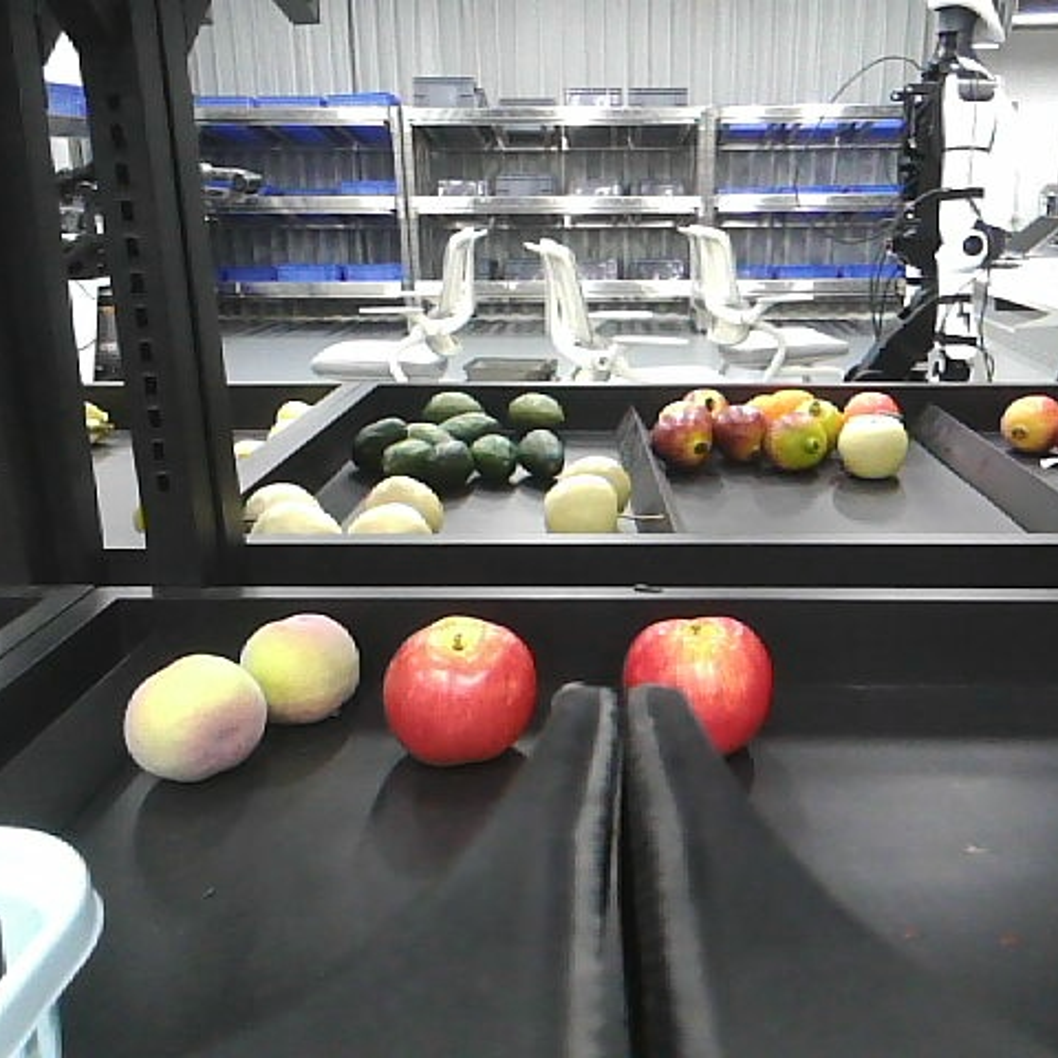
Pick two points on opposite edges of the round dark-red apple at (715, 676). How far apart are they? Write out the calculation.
True size ≈ 9.5 cm
Edges: (647, 628), (768, 713)
Size in pixels = √((768 - 647)² + (713 - 628)²) = 148 px
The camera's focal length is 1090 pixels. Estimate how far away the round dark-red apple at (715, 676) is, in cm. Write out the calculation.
Distance = focal length · true size / size in pixels = 1090 · 9.5 / 148 = 70.0 cm
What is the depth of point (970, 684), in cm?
81.9
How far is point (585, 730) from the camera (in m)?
0.10
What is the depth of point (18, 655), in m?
0.72
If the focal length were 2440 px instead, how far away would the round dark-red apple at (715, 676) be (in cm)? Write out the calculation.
Distance = focal length · true size / size in pixels = 2440 · 9.5 / 148 = 156.6 cm
